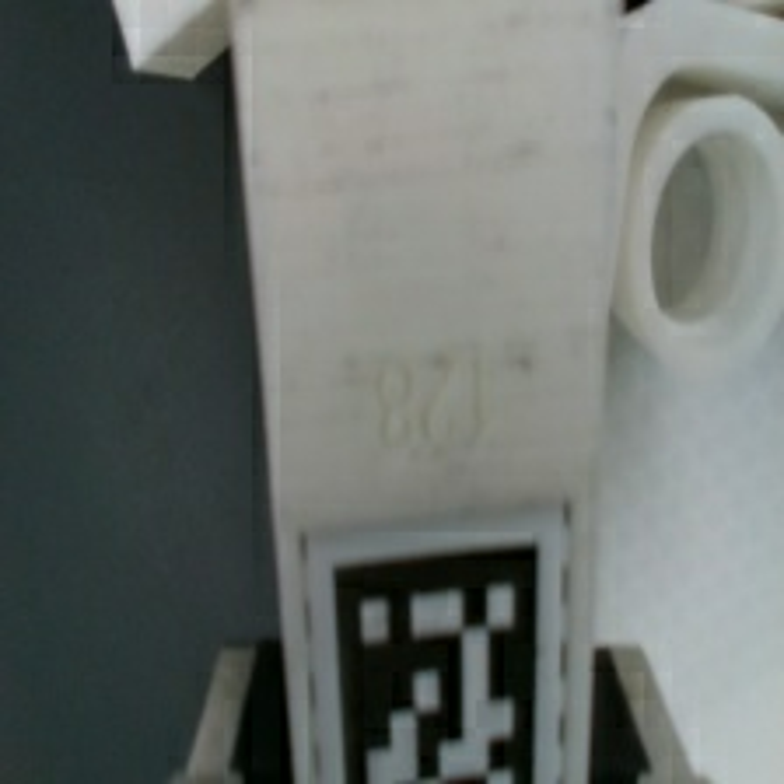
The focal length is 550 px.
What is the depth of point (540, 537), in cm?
7.0
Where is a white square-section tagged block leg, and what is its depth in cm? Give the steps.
Pixel: (435, 652)
Edges: (309, 645), (561, 645)
Size in the image = 561 - 309 = 252 px
Real size ≈ 3.3 cm
Distance from the camera = focal length * real size / size in the image = 550 * 3.3 / 252 = 7.2 cm
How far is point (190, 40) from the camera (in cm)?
12.2
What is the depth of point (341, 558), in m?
0.07
